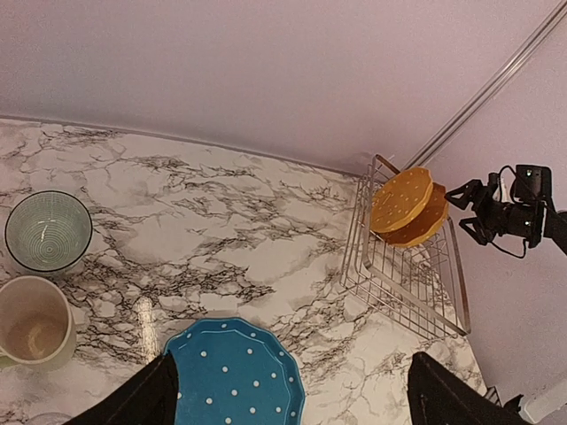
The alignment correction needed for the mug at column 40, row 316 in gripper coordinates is 28.6 centimetres to the left and 11.8 centimetres down.
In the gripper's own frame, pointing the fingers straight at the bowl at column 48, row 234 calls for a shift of 31.6 centimetres to the left and 5.8 centimetres down.
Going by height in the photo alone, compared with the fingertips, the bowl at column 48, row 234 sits higher.
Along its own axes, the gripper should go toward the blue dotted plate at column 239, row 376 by 6.4 centimetres to the left and 23.8 centimetres down.
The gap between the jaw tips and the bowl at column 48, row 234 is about 38.1 centimetres.
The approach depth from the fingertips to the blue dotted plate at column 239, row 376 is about 16.3 centimetres.
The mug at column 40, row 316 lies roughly 33.0 centimetres from the fingertips.
